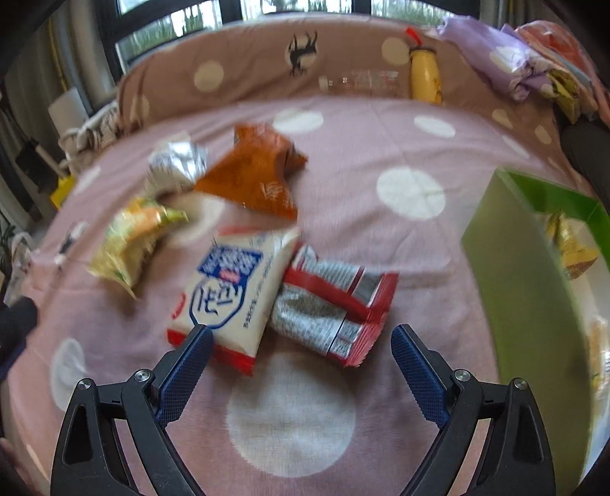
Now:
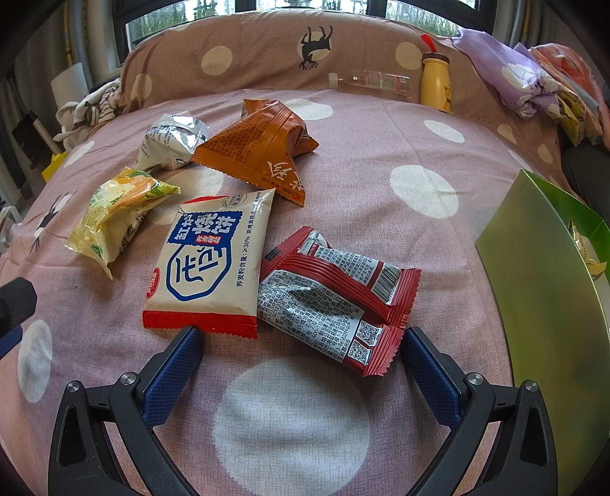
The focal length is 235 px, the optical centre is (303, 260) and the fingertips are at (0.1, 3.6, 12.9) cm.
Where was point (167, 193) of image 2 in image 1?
[175, 220]
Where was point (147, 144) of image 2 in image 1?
[152, 173]
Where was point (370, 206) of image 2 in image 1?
[356, 215]
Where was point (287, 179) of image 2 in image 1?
[279, 199]
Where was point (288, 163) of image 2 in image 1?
[279, 183]
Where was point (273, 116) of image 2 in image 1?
[261, 145]
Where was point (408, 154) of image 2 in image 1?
[395, 157]
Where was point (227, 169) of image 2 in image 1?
[225, 194]
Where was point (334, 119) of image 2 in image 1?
[325, 128]
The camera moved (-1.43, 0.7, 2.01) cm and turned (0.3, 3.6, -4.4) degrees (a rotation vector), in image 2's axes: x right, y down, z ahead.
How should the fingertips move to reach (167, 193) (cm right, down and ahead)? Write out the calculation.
Same point in image 1: (175, 220)
Lens distortion: too large to triangulate
Estimated depth ~ 13.5 cm
Right of the camera ~ -9.2 cm
Down from the camera ~ -4.5 cm
From the fingertips = (right, down, depth) - fingertips = (-9.2, -4.5, 13.5) - (0.1, 3.6, 12.9) = (-9.3, -8.1, 0.6) cm
Would closing now pinch that exact spot? no
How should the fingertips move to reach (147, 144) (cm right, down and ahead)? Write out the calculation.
Same point in image 1: (152, 173)
Lens distortion: too large to triangulate
Estimated depth ~ 15.0 cm
Right of the camera ~ -13.3 cm
Down from the camera ~ -9.9 cm
From the fingertips = (right, down, depth) - fingertips = (-13.3, -9.9, 15.0) - (0.1, 3.6, 12.9) = (-13.4, -13.5, 2.1) cm
Would closing now pinch that exact spot? no
